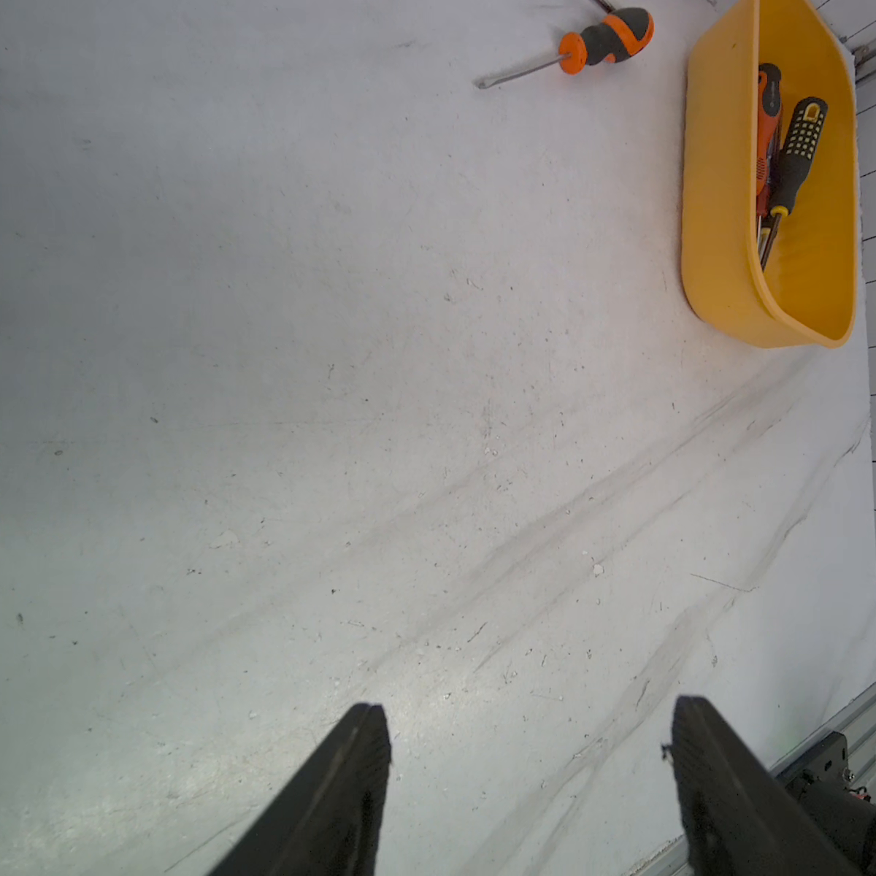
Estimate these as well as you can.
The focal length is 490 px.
For horizontal centring in the image, the black-and-orange rubber-handled screwdriver at (612, 41) has to move to the left.
Best lateral move for the gripper to clear the yellow plastic storage box at (723, 278): left.
Vertical direction in the photo, the yellow plastic storage box at (723, 278) to the black-and-orange rubber-handled screwdriver at (612, 41): up.
